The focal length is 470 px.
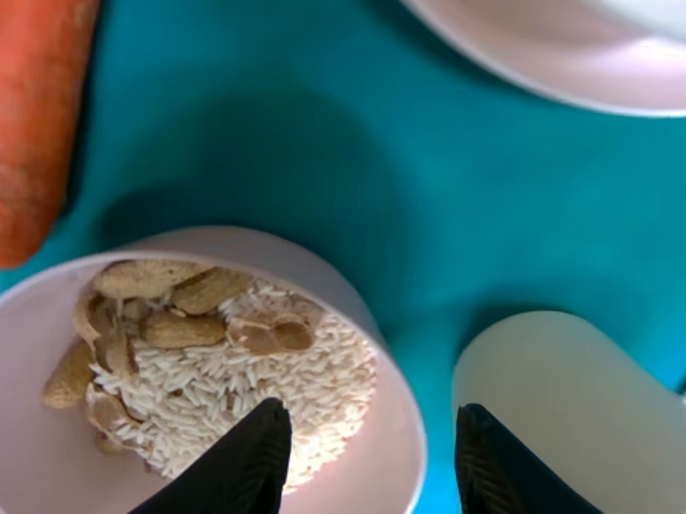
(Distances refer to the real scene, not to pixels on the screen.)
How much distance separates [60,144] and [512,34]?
0.116m

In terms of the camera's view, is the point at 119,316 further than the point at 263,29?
Yes

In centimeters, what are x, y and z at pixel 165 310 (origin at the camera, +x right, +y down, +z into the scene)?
(-5.3, 1.6, 14.3)

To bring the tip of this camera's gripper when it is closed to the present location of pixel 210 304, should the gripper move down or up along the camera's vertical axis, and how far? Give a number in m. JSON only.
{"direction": "up", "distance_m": 0.020}

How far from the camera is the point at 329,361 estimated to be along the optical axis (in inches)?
5.80

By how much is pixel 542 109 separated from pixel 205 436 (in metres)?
0.140

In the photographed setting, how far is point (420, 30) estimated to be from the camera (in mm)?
121

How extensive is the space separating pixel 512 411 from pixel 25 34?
0.147 meters

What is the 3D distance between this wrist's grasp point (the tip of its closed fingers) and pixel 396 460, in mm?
50

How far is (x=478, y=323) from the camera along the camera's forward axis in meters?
0.156

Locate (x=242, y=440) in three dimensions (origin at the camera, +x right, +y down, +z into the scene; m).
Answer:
(-0.016, 0.029, 0.075)

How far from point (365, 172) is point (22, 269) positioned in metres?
0.113

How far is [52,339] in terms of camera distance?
13.8cm

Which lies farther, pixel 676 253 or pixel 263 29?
pixel 676 253

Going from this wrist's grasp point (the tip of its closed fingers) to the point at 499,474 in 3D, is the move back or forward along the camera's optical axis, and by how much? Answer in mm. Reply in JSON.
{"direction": "back", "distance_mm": 30}

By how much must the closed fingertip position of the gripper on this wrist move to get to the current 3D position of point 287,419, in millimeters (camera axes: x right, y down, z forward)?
(-17, 0, 4)

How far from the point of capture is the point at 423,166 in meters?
0.135

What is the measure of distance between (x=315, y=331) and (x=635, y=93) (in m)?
0.106

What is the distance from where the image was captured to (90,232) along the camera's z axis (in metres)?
0.147

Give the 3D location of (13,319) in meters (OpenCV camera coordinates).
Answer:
(-0.079, 0.015, 0.116)

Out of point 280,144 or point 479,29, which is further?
point 280,144

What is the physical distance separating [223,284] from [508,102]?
0.315ft

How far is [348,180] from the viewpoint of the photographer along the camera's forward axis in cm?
13.7

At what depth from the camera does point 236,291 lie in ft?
0.457

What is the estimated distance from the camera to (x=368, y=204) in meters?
0.140
